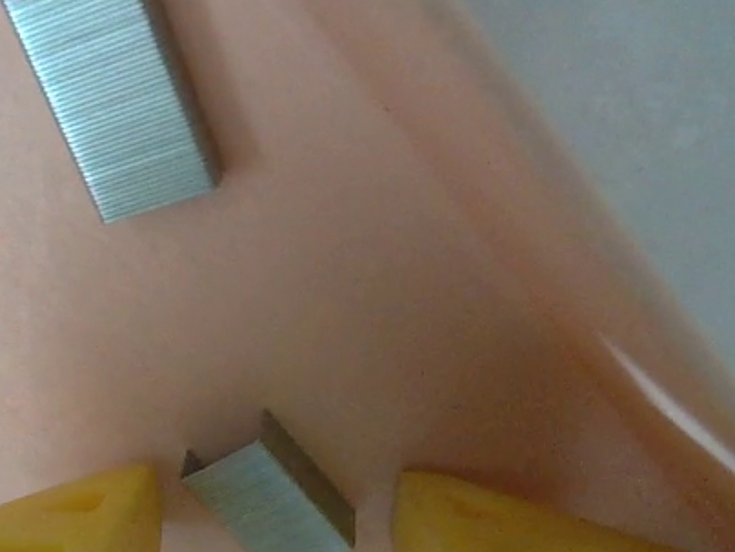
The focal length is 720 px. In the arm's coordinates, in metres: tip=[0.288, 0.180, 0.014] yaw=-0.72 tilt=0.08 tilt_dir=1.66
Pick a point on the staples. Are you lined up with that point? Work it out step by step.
Staples: at (268, 507)
Going straight down, the gripper lands at: (279, 500)
Error right in the image ≈ -0.001 m
Error up in the image ≈ 0.004 m
Image right, in the arm's axes = (cos(yaw), sin(yaw)) = (cos(-0.72), sin(-0.72)) = (0.752, -0.659)
Image up, in the arm's axes = (-sin(yaw), cos(yaw)) = (0.659, 0.752)
Move = error right · image right + error up · image up = -0.001 · (0.752, -0.659) + 0.004 · (0.659, 0.752) = (0.002, 0.004) m
Goal = tip + move = (0.288, 0.180) + (0.002, 0.004) = (0.290, 0.184) m
Length of the move = √(0.002² + 0.004²) = 0.004 m
Lined up (within 0.02 m)? 0.004 < 0.02, so yes
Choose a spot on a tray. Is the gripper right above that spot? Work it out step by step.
Tray: at (455, 301)
Going straight down, the gripper lands at: (279, 500)
Error right in the image ≈ 0.019 m
Error up in the image ≈ 0.031 m
Image right, in the arm's axes = (cos(yaw), sin(yaw)) = (cos(-0.72), sin(-0.72)) = (0.752, -0.659)
Image up, in the arm's axes = (-sin(yaw), cos(yaw)) = (0.659, 0.752)
Move = error right · image right + error up · image up = 0.019 · (0.752, -0.659) + 0.031 · (0.659, 0.752) = (0.035, 0.011) m
Goal = tip + move = (0.288, 0.180) + (0.035, 0.011) = (0.323, 0.191) m
Length of the move = √(0.035² + 0.011²) = 0.037 m
Lined up (within 0.02 m)? 0.037 ≥ 0.02, so no
